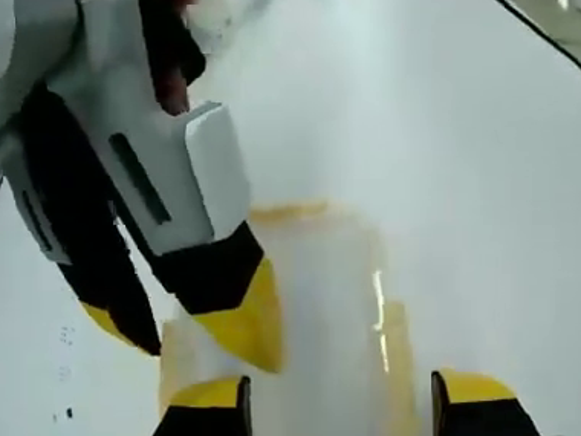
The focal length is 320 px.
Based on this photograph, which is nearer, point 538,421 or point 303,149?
point 538,421

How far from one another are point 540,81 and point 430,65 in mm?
127

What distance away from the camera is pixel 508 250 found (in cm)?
18.5

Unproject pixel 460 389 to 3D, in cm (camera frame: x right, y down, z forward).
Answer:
(4.6, 4.8, 7.2)

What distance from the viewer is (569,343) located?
0.139 m

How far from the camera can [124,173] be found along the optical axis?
0.073 meters

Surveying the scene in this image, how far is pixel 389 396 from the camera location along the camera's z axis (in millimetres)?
167

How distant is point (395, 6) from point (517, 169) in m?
0.337

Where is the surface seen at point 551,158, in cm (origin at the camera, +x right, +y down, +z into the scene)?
(21.6, -5.3, 20.5)

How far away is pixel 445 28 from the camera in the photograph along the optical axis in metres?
0.337

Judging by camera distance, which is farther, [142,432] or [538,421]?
[142,432]

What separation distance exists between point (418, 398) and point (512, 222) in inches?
5.50

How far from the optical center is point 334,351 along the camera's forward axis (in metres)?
0.193

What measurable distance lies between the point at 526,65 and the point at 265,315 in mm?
380

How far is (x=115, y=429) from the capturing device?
206 millimetres

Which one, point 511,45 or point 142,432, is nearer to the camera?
point 142,432

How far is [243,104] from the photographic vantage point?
13.89 inches

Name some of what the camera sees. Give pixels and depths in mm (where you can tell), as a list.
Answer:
- white table (502,164): 219 mm
- clear plastic food container (331,317)
